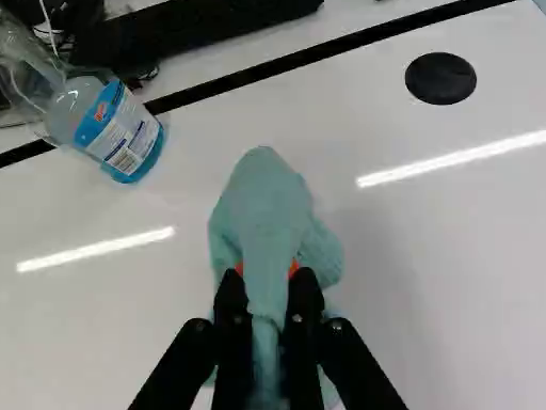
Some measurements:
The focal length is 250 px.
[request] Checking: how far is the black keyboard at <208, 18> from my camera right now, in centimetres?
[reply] 43.3 centimetres
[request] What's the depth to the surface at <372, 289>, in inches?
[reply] 11.3 inches
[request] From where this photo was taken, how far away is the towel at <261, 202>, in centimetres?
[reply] 14.8 centimetres
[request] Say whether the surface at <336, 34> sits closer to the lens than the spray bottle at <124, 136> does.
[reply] no
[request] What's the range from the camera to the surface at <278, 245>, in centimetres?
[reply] 13.4 centimetres
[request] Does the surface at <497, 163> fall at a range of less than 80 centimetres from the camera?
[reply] yes
